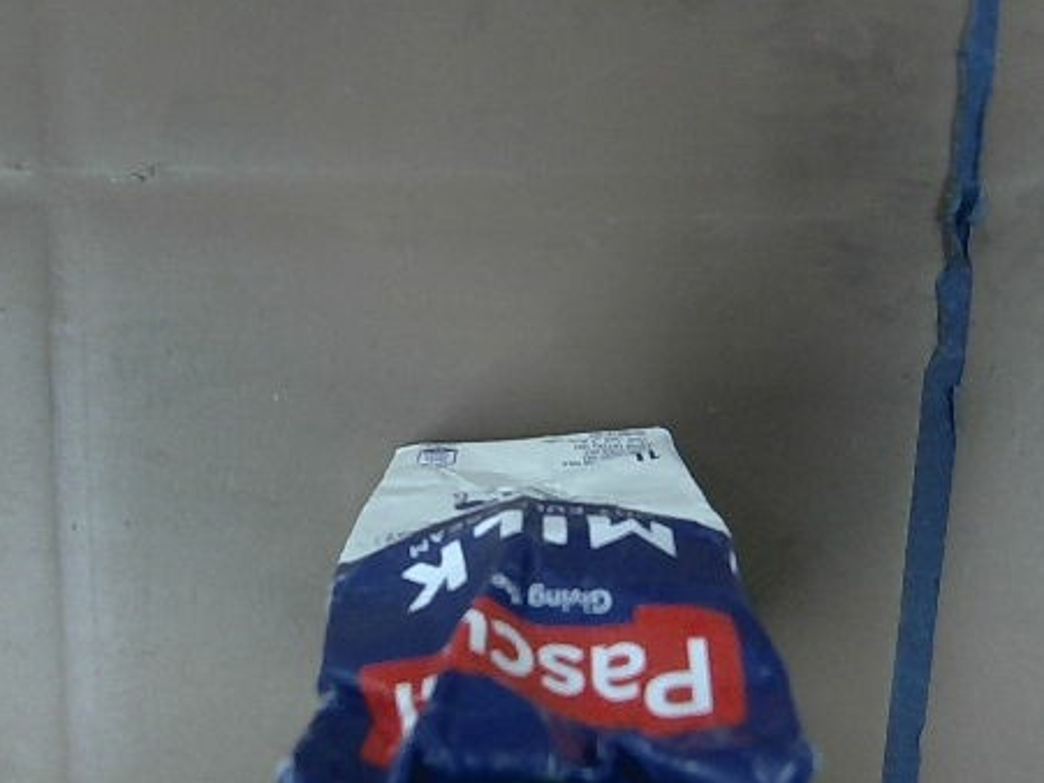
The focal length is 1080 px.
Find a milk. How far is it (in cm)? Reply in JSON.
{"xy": [545, 617], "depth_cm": 14.3}
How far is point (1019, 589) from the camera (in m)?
0.291
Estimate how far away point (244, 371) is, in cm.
29.6
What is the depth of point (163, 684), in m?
0.314
